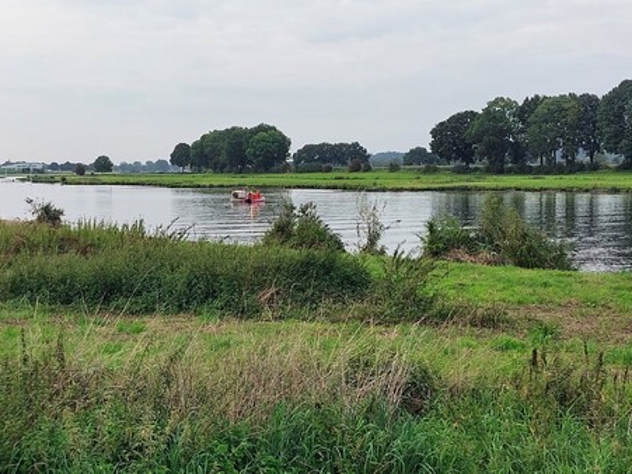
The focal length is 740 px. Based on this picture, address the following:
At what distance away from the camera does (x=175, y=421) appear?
5852 mm

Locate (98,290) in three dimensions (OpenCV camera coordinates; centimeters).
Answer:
(-415, 103, 1406)

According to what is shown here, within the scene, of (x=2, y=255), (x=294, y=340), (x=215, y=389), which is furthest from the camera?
(x=2, y=255)

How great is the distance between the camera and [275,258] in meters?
15.1

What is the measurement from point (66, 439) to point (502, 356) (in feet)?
19.3

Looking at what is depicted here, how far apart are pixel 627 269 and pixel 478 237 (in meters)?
5.69

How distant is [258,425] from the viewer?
19.7 feet

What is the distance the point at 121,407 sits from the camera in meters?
5.96

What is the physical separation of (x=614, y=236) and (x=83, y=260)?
108 ft

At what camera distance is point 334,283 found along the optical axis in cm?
1482

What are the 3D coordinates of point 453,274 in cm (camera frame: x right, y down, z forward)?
(369, 100, 2023)

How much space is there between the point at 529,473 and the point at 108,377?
11.6 feet

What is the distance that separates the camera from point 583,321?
43.6 feet

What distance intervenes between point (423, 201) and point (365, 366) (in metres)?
67.0

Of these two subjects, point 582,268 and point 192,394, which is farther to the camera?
point 582,268

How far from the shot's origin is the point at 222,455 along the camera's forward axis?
5527 mm

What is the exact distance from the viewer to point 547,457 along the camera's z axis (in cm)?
585

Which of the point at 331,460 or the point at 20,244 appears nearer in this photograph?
the point at 331,460

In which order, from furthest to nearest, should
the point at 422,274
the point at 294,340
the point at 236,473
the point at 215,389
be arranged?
1. the point at 422,274
2. the point at 294,340
3. the point at 215,389
4. the point at 236,473

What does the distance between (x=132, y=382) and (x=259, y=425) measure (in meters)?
1.23

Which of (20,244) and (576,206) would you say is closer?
(20,244)

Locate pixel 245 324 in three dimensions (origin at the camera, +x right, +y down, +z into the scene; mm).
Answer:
(-1078, 1347, 11407)

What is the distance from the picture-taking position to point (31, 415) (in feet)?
18.5
